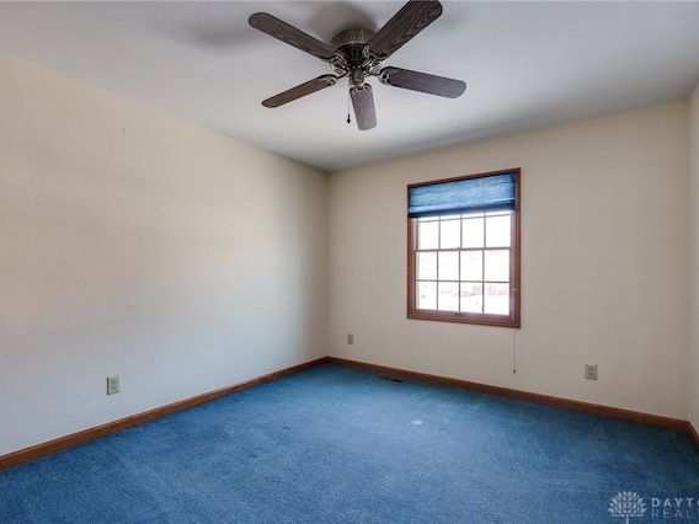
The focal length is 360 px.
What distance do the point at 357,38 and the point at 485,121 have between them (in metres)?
1.65

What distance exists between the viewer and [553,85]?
2.54 metres

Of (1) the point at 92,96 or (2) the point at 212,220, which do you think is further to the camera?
(2) the point at 212,220

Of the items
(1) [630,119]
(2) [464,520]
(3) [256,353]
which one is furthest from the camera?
(3) [256,353]

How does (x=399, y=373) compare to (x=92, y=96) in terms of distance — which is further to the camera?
(x=399, y=373)

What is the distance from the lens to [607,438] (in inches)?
101

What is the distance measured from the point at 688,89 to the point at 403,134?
6.97ft

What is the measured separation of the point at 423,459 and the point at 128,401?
2.24 m

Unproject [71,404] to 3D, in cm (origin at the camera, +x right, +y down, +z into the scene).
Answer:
(-191, 98, 248)

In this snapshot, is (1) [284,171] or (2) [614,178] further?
(1) [284,171]

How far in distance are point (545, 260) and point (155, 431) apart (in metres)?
3.54

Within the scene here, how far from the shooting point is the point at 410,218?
408cm

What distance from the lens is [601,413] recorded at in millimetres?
2960

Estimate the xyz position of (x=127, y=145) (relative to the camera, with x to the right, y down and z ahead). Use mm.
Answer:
(-1731, -907, 2810)

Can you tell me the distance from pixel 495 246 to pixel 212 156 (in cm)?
289

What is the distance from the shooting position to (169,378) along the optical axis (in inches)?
120

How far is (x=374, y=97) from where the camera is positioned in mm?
2741

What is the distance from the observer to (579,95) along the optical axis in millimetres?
2664

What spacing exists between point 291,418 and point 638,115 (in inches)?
147

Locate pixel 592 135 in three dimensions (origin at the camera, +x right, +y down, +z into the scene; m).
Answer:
(2.09, -1.08, 3.07)

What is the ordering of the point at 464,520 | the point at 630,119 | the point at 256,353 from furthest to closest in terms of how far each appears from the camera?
the point at 256,353, the point at 630,119, the point at 464,520

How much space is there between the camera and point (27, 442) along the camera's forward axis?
7.50 ft

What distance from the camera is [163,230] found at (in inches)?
120
